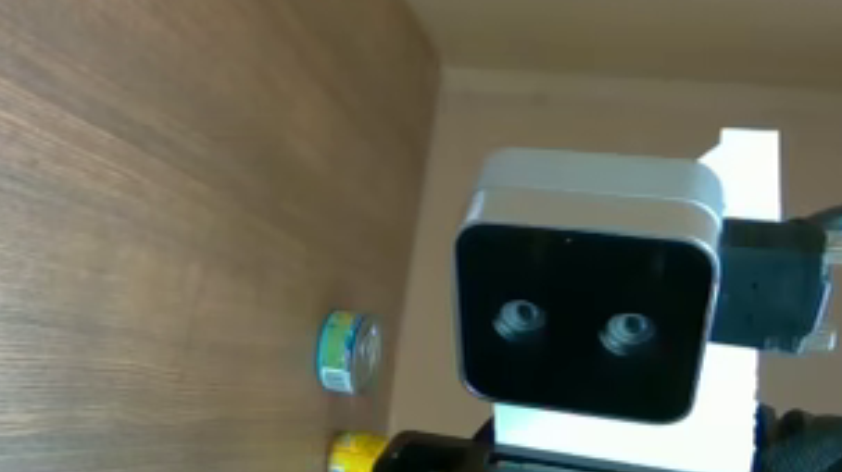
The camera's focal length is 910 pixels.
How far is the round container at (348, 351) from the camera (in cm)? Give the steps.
Actual size ≈ 6.8 cm
Edges: (348, 312), (348, 392)
Size in pixels = 392 - 312 = 80 px
Depth = focal length * actual size / size in pixels = 910 * 6.8 / 80 = 77.3 cm
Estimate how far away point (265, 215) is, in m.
0.627
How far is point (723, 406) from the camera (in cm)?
17.9
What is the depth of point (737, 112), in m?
0.918
